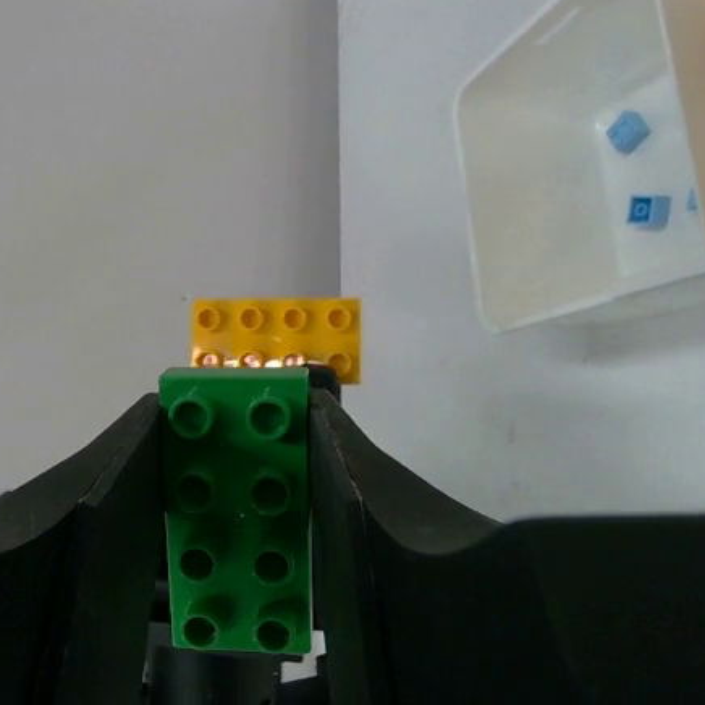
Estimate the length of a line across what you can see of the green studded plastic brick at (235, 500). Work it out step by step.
Real span ~ 6.0 cm
Edge pixels: (234, 369), (237, 651)
Span in pixels = sqrt((237 - 234)**2 + (651 - 369)**2) = 282 px
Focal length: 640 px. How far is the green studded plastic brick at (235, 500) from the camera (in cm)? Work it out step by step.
Distance from the camera = focal length * real span / span in pixels = 640 * 6.0 / 282 = 13.6 cm
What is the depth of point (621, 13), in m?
0.29
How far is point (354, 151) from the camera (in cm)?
69.0
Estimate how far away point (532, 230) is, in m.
0.35
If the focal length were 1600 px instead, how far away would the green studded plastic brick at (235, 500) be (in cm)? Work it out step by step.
Distance from the camera = focal length * real span / span in pixels = 1600 * 6.0 / 282 = 34.0 cm
